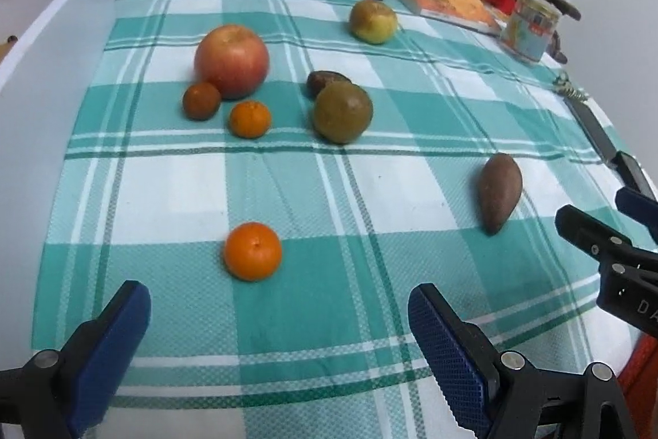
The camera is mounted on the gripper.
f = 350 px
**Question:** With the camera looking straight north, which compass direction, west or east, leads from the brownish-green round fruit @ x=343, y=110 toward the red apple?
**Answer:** west

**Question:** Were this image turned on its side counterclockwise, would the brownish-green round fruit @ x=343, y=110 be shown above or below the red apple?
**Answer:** above

